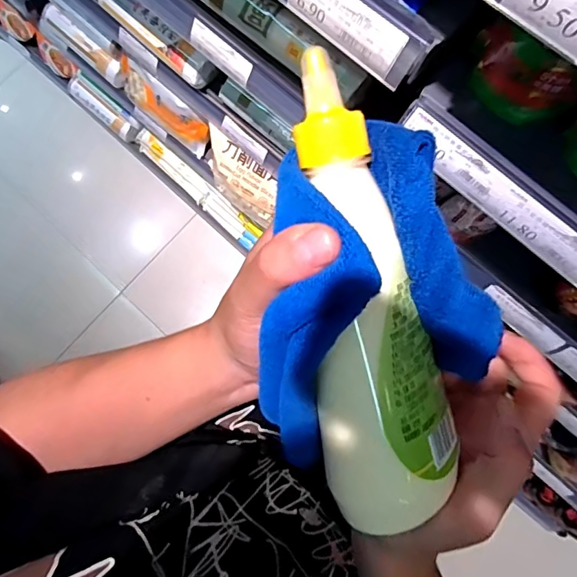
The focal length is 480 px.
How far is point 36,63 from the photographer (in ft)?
4.52

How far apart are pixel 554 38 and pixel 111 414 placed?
312 mm

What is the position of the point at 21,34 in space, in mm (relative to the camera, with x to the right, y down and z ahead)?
(-801, -762, 1311)

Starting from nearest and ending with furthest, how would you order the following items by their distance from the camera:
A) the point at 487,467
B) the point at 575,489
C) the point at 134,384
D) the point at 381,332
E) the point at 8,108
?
the point at 381,332 → the point at 487,467 → the point at 134,384 → the point at 575,489 → the point at 8,108

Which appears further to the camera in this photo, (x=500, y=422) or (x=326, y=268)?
(x=500, y=422)

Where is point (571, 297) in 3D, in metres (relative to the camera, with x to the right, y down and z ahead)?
(0.295, 0.005, 0.524)

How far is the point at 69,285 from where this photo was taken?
5.523 feet

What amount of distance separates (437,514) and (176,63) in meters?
0.74

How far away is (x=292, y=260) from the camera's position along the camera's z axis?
7.19 inches

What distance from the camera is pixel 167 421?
0.29 meters

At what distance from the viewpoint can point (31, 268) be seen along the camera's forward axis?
1605 mm

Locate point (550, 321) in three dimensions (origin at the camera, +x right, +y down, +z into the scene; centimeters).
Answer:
(30.5, 3.4, 58.8)

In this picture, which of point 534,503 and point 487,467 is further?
point 534,503

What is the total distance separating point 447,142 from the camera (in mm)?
399

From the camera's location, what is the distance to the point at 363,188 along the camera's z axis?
7.96 inches

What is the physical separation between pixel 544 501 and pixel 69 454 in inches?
49.00

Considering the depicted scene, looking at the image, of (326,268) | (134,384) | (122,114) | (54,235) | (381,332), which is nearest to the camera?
(326,268)

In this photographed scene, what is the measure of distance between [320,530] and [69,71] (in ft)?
4.64

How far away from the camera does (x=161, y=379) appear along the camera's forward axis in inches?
11.02

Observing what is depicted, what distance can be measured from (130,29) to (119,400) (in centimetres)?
71.7

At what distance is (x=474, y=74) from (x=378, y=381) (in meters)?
0.30

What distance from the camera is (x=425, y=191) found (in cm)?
19.1

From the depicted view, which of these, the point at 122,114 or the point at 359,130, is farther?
the point at 122,114
